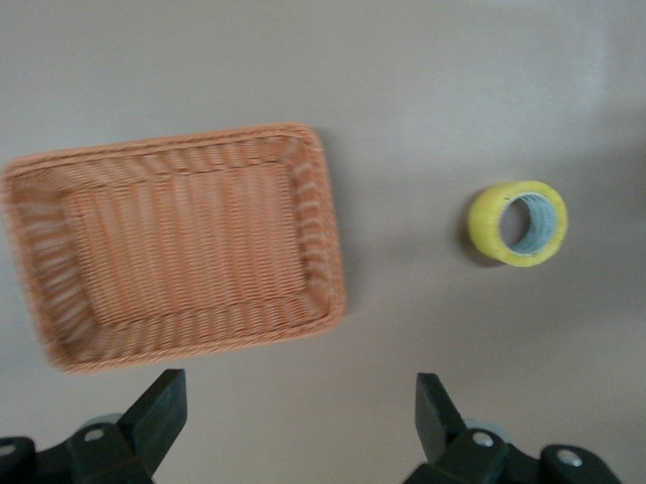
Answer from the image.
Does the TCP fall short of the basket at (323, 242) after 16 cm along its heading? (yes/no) Yes
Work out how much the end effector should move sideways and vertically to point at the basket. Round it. Right 1 cm; up 4 cm
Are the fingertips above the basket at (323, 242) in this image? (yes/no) No
